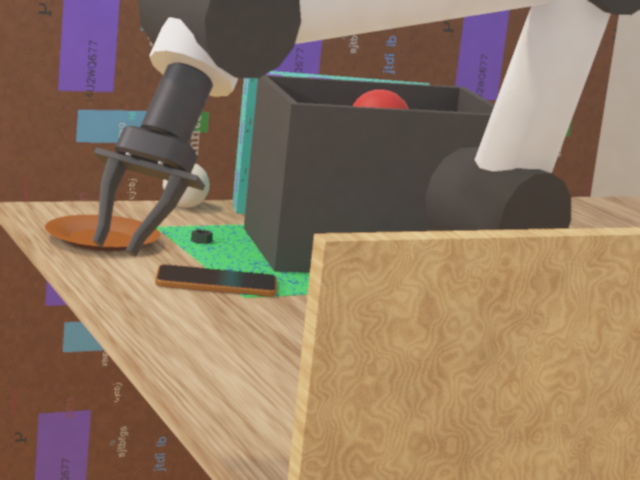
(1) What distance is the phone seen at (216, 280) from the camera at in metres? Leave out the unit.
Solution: 1.89
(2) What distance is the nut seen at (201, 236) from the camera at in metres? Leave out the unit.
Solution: 2.06
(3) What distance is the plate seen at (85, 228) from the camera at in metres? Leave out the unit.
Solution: 2.07
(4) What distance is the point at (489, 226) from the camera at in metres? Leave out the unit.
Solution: 1.62
